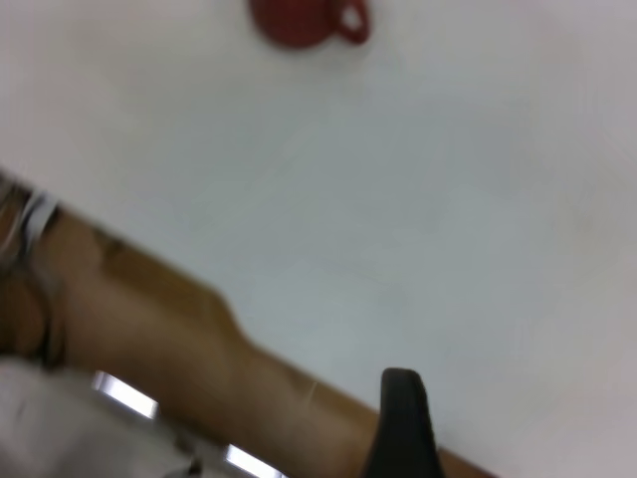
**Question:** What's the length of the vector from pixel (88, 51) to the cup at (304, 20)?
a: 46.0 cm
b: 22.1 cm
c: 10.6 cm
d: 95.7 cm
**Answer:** b: 22.1 cm

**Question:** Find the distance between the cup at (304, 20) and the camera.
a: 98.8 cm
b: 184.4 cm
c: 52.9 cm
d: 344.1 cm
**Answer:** c: 52.9 cm

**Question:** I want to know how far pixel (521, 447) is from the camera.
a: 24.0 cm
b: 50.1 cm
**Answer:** b: 50.1 cm

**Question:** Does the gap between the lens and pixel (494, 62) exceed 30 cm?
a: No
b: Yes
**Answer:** b: Yes

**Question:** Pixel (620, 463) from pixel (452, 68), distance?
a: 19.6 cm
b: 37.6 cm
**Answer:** b: 37.6 cm

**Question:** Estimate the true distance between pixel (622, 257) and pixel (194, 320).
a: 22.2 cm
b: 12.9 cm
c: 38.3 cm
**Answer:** c: 38.3 cm

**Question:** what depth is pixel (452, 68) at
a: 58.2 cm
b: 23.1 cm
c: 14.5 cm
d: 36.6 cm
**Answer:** a: 58.2 cm

